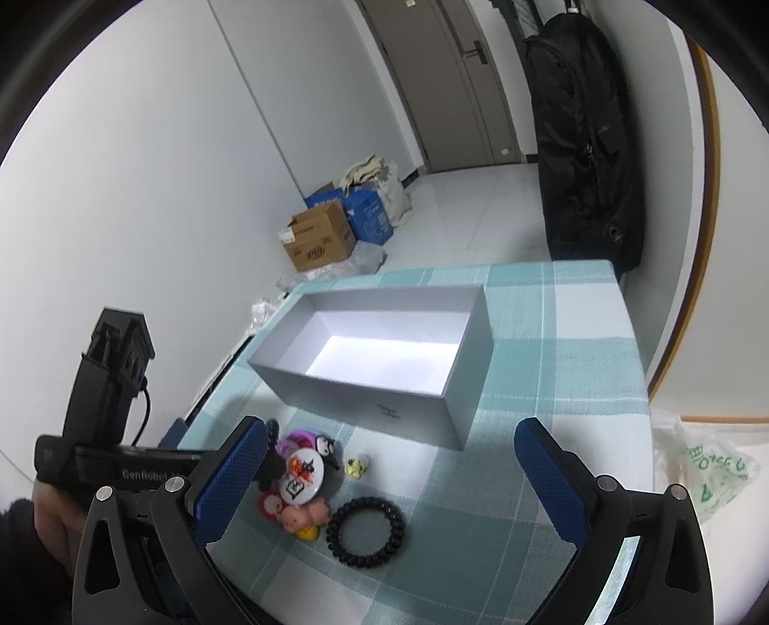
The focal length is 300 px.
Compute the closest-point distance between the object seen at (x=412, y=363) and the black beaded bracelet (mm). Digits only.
44
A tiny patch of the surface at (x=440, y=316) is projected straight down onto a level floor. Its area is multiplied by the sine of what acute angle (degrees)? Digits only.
3
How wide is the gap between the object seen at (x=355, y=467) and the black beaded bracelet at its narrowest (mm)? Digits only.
21
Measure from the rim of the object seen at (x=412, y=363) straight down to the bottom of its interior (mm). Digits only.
61
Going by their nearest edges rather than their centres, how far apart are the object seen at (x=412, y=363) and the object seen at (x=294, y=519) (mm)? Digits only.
61
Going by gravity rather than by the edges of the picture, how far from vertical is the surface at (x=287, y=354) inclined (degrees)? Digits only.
3
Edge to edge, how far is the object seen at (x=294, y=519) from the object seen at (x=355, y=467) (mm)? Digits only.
27
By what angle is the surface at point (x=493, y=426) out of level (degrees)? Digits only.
0
